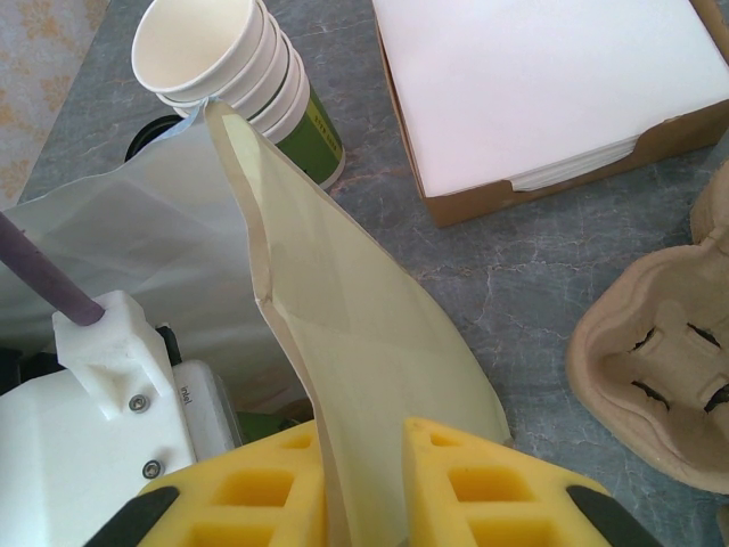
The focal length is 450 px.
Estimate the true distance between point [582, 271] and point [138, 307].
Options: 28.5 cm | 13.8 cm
28.5 cm
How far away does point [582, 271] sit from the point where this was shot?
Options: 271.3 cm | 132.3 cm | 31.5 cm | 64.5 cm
31.5 cm
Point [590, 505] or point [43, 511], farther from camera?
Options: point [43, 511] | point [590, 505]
point [43, 511]
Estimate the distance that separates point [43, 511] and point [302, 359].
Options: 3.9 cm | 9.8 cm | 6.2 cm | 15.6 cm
9.8 cm
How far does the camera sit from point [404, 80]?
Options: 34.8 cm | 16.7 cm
34.8 cm
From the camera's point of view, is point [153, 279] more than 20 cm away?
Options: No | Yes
No
